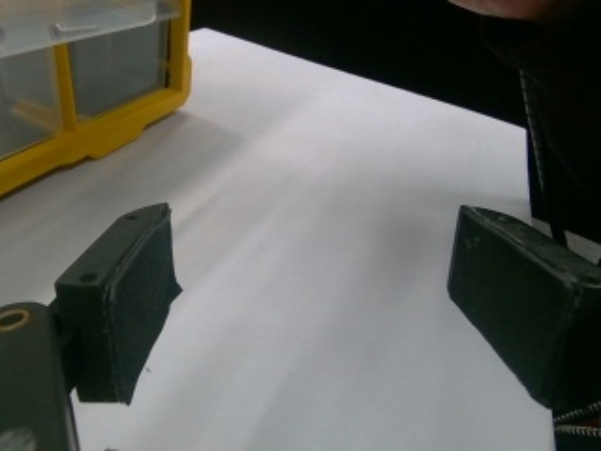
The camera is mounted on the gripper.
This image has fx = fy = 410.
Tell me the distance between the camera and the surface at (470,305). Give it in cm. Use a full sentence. The camera's distance to the surface at (470,305) comes out to 9.9 cm.
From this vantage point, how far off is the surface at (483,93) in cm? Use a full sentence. The depth at the surface at (483,93) is 62.9 cm.
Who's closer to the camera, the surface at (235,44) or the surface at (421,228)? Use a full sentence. Between the surface at (235,44) and the surface at (421,228), the one closer to the camera is the surface at (421,228).
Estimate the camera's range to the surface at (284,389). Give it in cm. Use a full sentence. Seen from the camera, the surface at (284,389) lies at a depth of 19.9 cm.
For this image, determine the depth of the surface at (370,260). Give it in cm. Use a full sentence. From where the picture was taken, the surface at (370,260) is about 28.7 cm away.
